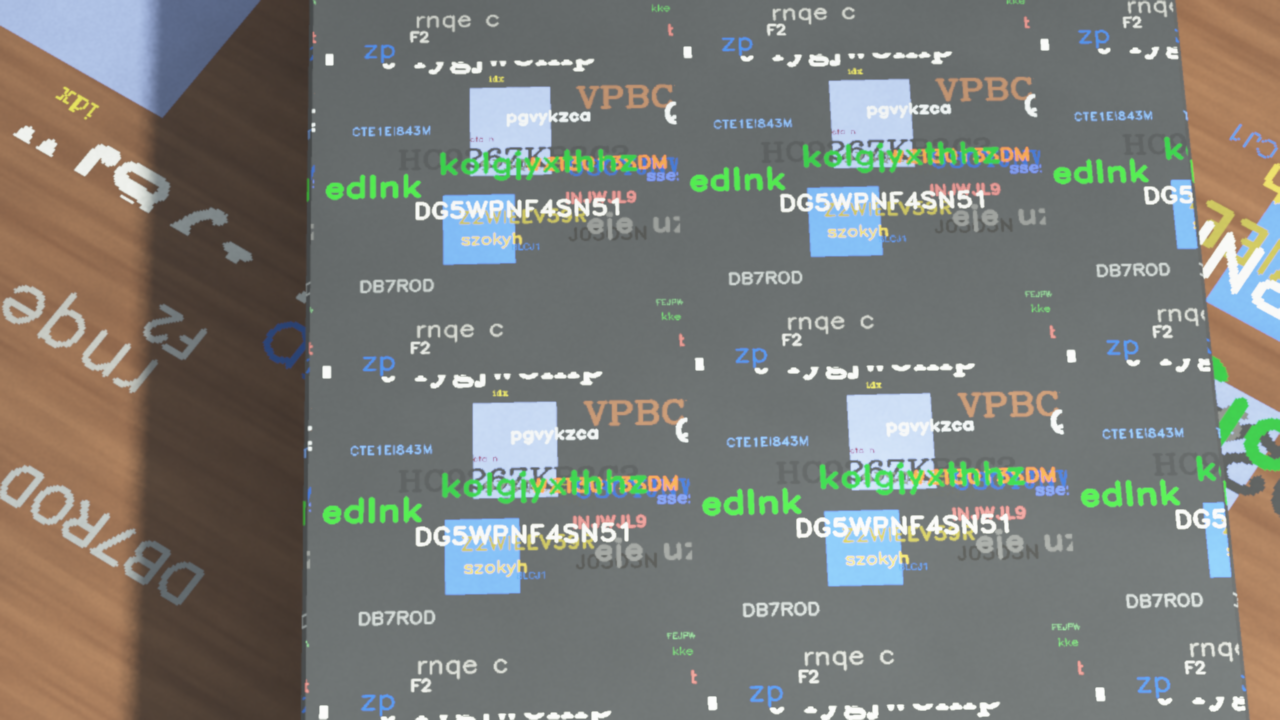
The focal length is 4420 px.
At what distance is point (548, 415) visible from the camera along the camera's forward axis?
0.778 meters

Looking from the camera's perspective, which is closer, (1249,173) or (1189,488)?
(1189,488)

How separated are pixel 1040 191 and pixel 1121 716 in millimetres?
105

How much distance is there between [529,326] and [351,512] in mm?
48

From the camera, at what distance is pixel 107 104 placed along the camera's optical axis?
884 millimetres

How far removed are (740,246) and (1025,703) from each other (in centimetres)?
10.2

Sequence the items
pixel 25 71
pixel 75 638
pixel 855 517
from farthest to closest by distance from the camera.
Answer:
pixel 25 71 → pixel 75 638 → pixel 855 517

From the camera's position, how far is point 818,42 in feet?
2.679

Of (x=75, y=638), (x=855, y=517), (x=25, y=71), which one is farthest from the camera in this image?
(x=25, y=71)

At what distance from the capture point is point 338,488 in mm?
771

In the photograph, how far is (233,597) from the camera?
2.723 feet

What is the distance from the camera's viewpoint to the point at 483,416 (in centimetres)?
77.8

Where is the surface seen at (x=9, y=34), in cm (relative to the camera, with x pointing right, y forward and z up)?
(-12.7, 89.2, 6.6)

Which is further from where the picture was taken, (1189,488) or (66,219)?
(66,219)

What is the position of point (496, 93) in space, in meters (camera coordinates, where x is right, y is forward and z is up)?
(-0.026, 0.811, 0.049)

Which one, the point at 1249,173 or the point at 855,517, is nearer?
the point at 855,517

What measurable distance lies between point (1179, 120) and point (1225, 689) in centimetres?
11.5

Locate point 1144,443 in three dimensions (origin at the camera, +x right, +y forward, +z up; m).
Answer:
(0.089, 0.776, -0.015)

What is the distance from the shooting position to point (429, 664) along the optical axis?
2.474 ft

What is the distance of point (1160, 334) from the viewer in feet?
2.580

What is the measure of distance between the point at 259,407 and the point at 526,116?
0.281 ft

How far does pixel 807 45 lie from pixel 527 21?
0.052m

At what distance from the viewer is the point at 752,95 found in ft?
2.660
